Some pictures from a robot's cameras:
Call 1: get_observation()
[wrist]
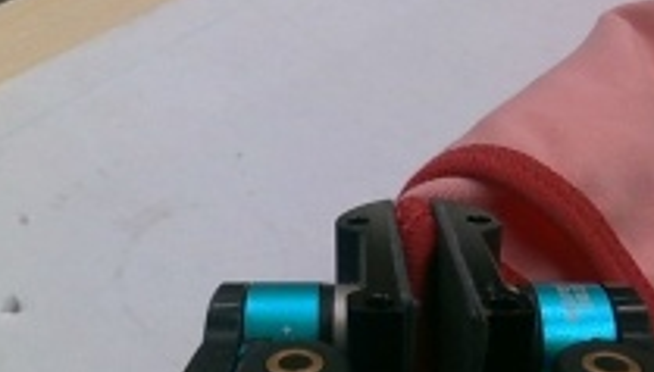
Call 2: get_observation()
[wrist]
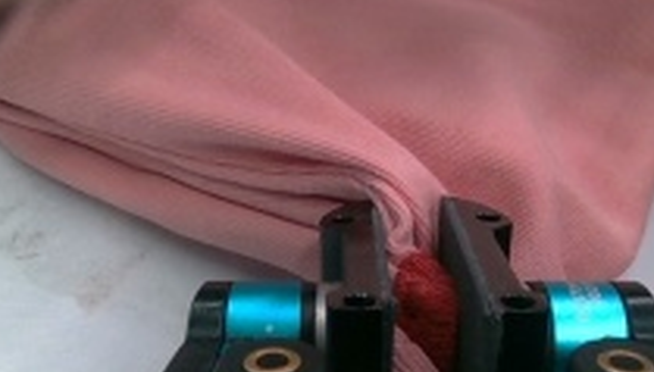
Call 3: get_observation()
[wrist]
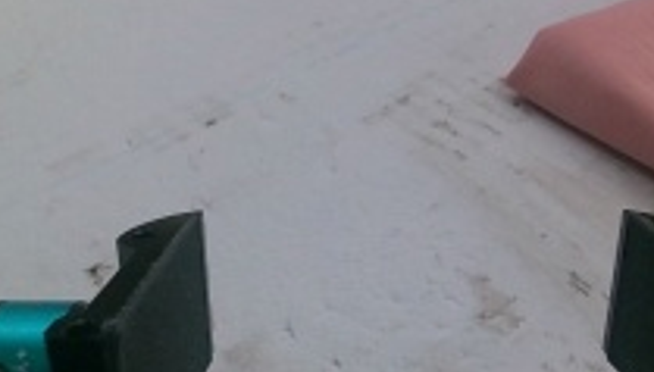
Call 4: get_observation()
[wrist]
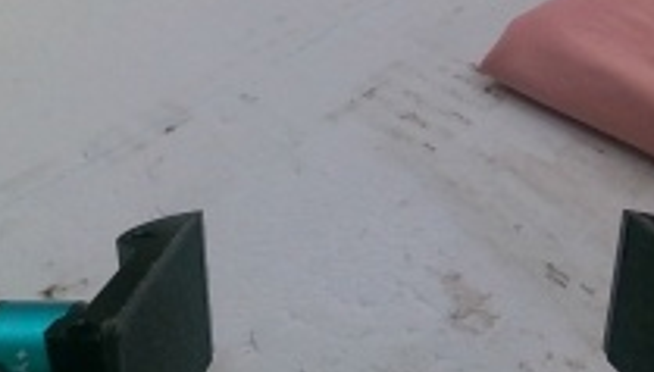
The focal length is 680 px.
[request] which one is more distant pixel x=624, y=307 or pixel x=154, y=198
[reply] Pixel x=154, y=198 is deeper.
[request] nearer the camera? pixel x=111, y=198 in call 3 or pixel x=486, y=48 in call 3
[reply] It's pixel x=111, y=198 in call 3.
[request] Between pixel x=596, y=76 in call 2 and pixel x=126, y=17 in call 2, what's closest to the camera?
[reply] That's pixel x=126, y=17 in call 2.
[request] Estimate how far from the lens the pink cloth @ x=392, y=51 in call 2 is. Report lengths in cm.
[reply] I'd estimate 14.4 centimetres.
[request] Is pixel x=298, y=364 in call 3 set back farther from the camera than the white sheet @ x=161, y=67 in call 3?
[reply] No.
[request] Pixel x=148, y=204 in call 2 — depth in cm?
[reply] I'd estimate 11.9 centimetres.
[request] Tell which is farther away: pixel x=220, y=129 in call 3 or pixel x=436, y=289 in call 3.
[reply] I think pixel x=220, y=129 in call 3.
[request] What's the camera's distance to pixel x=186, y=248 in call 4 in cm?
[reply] Around 10.1 centimetres.
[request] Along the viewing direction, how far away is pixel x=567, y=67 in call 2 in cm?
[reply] 15.4 centimetres.
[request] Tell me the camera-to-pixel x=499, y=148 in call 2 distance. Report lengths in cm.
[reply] The depth is 11.6 centimetres.
